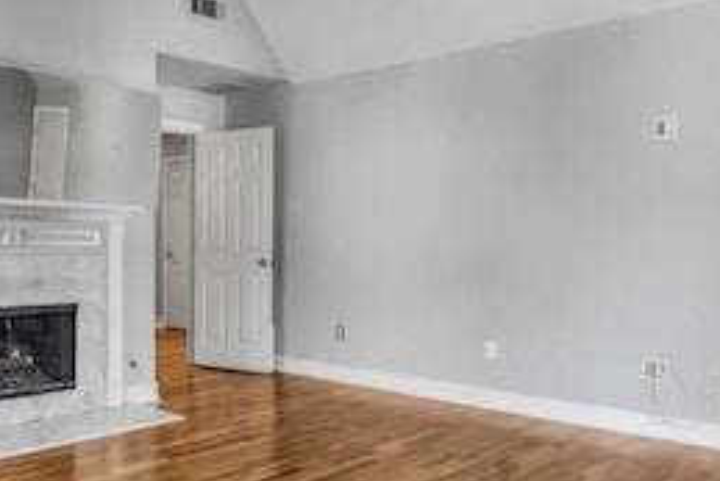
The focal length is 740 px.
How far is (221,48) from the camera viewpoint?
5629 mm

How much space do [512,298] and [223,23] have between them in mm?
2950

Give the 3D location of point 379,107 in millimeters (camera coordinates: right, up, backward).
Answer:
(93, 1056, -6004)

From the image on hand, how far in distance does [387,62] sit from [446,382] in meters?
2.47

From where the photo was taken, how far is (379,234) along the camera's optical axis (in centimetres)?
601

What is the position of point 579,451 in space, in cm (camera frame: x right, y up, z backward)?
(114, -117, -449)

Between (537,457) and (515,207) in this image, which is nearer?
(537,457)

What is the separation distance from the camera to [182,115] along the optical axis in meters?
6.56

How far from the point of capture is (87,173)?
454 centimetres

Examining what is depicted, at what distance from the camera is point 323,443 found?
4266 millimetres

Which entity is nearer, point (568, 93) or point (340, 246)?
point (568, 93)

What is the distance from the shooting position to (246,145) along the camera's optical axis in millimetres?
6465

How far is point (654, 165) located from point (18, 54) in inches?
155

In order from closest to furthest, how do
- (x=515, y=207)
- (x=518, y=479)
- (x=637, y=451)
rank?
(x=518, y=479) < (x=637, y=451) < (x=515, y=207)

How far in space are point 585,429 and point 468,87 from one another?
7.95ft

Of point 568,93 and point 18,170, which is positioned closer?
point 18,170

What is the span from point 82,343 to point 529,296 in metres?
3.02

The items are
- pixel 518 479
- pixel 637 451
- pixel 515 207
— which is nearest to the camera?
pixel 518 479

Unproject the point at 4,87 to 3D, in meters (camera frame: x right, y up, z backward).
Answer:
(-2.10, 0.91, -4.00)

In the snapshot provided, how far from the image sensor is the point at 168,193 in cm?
902

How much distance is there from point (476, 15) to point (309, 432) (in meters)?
3.04

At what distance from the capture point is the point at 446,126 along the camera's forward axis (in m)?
5.70

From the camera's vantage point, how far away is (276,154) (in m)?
6.49
